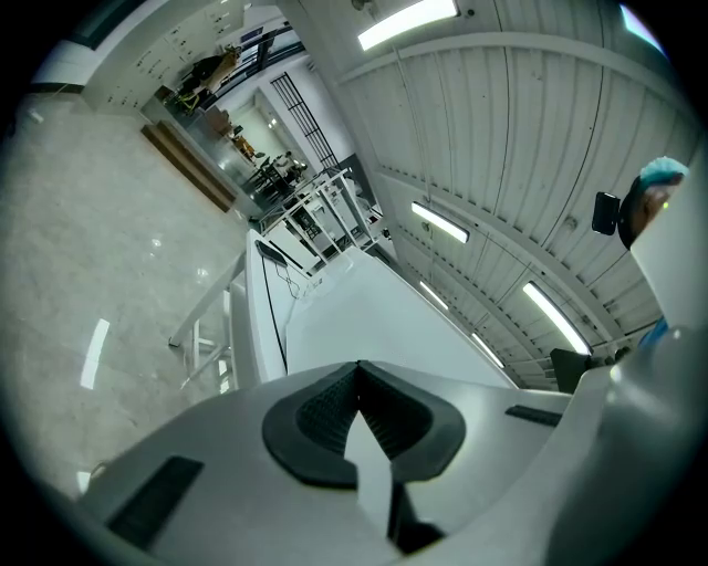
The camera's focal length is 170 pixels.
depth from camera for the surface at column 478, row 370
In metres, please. 0.12 m.
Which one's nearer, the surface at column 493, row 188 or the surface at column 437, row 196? The surface at column 493, row 188 is in front.
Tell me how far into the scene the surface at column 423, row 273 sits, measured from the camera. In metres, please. 4.33 m, roughly.
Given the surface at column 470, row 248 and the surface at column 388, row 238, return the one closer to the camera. The surface at column 470, row 248 is the nearer one.
